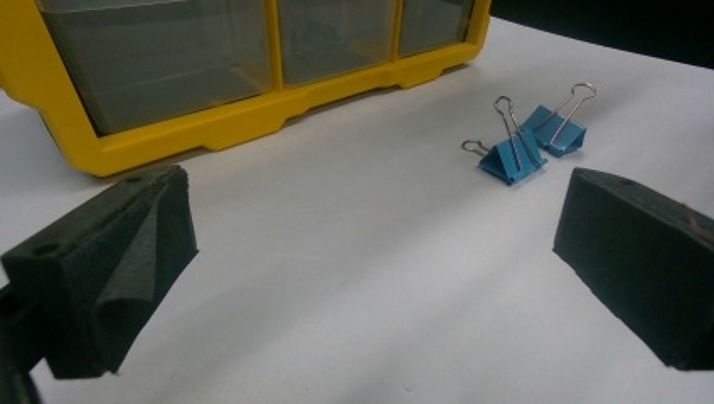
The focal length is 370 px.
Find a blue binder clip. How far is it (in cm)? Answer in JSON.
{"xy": [512, 160], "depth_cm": 24.2}
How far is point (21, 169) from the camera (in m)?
0.22
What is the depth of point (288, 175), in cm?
23.6
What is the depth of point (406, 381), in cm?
13.6
